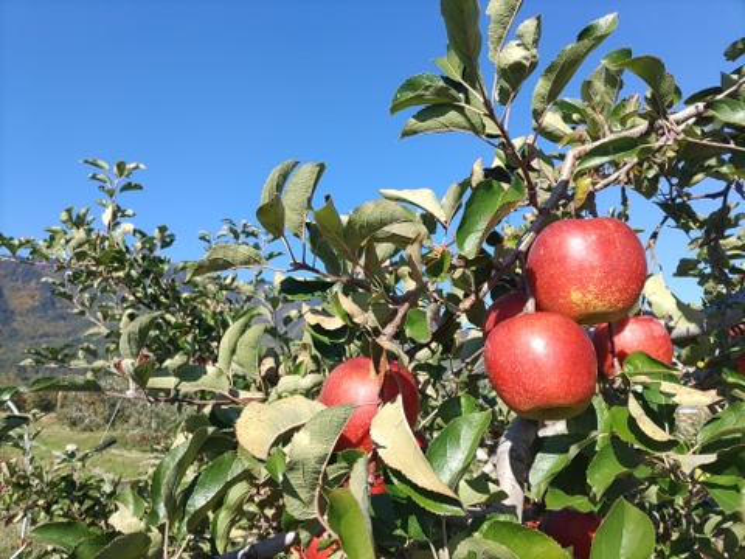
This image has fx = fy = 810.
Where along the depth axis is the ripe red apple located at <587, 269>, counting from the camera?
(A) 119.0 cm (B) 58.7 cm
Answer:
(B)
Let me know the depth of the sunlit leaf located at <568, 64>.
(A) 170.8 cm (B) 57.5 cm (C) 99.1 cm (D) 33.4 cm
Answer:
(B)
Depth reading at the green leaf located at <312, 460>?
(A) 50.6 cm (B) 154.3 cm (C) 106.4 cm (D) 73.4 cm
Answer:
(A)
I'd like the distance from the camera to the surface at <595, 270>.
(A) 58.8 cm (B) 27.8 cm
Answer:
(A)
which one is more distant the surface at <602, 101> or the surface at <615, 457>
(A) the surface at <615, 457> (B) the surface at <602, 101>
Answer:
(B)
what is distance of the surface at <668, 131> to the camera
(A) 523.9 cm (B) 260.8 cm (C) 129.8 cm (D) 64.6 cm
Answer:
(D)
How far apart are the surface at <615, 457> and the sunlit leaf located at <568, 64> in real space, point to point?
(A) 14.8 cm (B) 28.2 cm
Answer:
(B)
